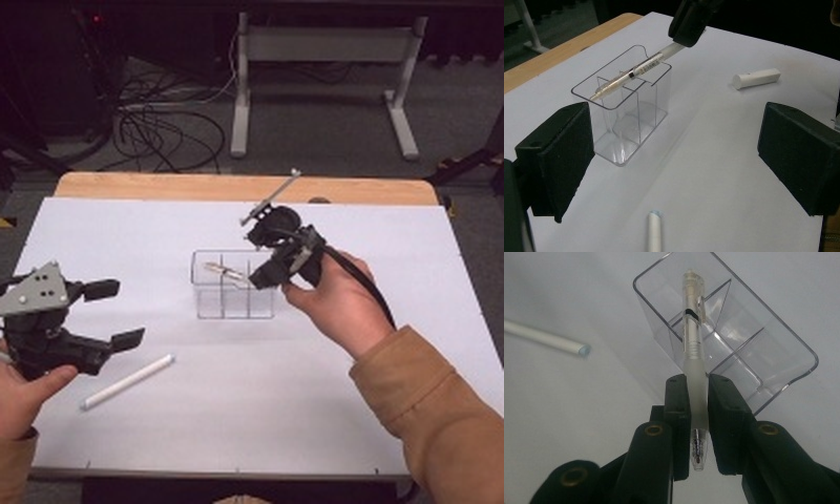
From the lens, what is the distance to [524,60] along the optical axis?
1.64 metres

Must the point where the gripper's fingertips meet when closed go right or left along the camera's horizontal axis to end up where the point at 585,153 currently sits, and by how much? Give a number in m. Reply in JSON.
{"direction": "left", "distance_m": 0.041}

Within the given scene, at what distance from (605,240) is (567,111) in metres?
0.19

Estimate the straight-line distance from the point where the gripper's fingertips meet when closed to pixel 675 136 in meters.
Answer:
0.23

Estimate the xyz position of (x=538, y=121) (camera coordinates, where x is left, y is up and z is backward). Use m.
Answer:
(0.210, 0.007, -0.344)

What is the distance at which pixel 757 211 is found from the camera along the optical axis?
0.26 metres

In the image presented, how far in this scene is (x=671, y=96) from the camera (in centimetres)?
40.3

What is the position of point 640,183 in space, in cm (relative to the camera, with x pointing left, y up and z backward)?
(4.0, -7.1, -27.9)

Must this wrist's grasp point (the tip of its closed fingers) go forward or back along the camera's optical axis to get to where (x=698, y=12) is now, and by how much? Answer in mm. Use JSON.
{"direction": "forward", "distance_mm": 104}

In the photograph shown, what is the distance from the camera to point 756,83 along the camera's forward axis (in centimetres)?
42.6

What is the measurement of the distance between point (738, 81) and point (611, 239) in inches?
12.74

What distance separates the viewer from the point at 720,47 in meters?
0.54

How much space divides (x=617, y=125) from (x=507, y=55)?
1.97 metres

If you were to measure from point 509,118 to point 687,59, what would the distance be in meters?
0.35

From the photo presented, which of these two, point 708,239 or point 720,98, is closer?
point 708,239

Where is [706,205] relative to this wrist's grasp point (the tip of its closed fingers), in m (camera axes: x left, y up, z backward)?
(-0.036, -0.085, -0.152)

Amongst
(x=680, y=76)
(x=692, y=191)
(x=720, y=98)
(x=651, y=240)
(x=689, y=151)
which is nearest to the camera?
(x=651, y=240)

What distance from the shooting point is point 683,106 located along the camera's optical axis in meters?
0.38

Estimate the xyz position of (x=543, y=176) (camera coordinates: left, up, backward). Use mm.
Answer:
(39, -16, -67)

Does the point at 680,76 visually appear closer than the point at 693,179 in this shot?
No

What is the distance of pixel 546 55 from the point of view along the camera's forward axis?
1.693ft

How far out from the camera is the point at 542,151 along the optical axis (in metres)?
0.07

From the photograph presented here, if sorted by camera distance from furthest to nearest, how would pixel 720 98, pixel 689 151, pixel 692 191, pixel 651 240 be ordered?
pixel 720 98 > pixel 689 151 > pixel 692 191 > pixel 651 240

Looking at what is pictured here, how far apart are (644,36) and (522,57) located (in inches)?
62.03

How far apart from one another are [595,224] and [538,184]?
0.650 ft

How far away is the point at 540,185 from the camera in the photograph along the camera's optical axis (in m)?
0.07
